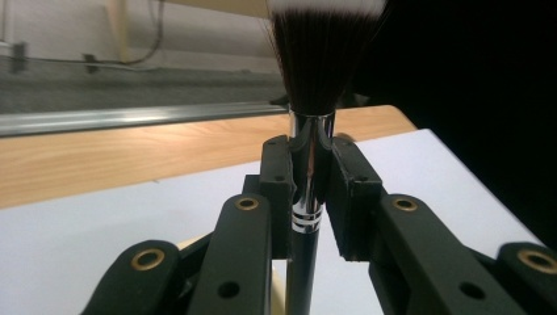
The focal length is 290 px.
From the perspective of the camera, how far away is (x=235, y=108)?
1614 millimetres

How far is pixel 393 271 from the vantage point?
0.069 m

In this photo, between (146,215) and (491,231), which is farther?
(491,231)

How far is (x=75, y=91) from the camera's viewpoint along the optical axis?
4.245 feet

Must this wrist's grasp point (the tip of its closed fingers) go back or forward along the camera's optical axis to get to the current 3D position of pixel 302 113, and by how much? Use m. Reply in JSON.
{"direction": "back", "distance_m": 0.024}

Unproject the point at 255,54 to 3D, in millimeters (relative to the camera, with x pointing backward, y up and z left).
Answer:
(-2057, 747, 168)

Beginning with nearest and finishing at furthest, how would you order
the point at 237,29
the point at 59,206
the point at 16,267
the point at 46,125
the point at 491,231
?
the point at 16,267 < the point at 59,206 < the point at 491,231 < the point at 46,125 < the point at 237,29

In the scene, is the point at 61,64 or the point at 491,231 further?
the point at 61,64

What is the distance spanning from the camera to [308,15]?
0.072 m

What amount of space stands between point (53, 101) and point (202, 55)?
880 mm

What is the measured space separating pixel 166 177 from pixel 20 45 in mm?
1563

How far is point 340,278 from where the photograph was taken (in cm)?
33.1

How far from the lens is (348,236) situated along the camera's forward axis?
81 mm

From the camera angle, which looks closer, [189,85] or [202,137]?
[202,137]

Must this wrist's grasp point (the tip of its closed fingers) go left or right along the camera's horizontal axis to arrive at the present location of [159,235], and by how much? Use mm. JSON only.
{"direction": "left", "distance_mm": 129}

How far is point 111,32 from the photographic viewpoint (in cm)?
162.4

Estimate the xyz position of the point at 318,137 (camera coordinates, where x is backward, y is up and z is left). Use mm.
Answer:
(-89, 6, -12)

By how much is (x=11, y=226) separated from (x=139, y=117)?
1.183 meters

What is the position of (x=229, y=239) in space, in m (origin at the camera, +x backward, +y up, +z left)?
(-0.061, -0.018, 0.011)

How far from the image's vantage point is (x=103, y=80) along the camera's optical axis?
1392 mm

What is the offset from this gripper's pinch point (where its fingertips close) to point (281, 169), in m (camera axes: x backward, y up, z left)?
(0.028, -0.002, 0.009)

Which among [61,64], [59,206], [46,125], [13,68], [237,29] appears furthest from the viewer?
[237,29]

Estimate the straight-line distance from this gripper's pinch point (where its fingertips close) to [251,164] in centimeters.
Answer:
28.3

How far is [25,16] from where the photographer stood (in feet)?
4.769

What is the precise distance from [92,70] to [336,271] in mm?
1573

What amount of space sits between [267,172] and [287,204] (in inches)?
0.44

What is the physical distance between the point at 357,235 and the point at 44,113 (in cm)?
148.0
